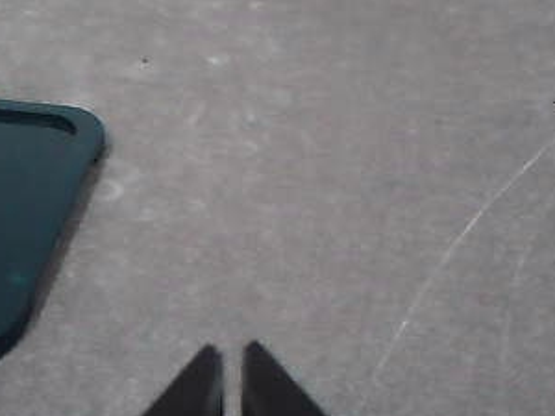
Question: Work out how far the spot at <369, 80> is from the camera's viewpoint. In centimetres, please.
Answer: I'd estimate 45.4 centimetres.

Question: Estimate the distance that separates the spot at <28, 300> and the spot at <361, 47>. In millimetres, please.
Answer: Around 275 millimetres.

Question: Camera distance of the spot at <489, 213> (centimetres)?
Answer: Close to 36.4 centimetres.

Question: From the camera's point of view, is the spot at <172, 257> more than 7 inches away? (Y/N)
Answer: Y.

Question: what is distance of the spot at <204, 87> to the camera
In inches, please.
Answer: Approximately 16.9 inches.

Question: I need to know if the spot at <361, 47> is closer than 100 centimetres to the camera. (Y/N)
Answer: Y.

